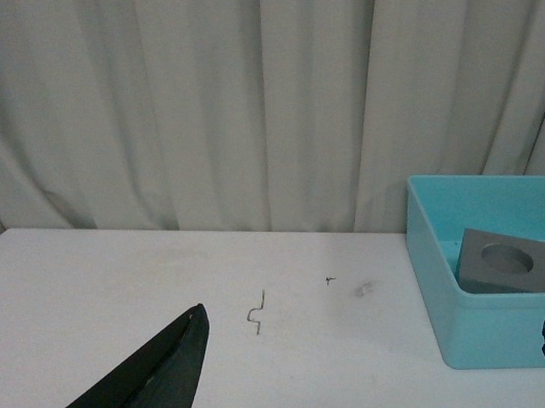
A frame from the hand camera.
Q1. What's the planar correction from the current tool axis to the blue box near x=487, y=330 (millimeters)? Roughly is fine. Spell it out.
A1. Right one hundred thirty-two millimetres, down one hundred ninety-five millimetres.

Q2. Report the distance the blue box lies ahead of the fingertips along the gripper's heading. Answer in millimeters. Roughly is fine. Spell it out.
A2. One hundred ninety-one millimetres.

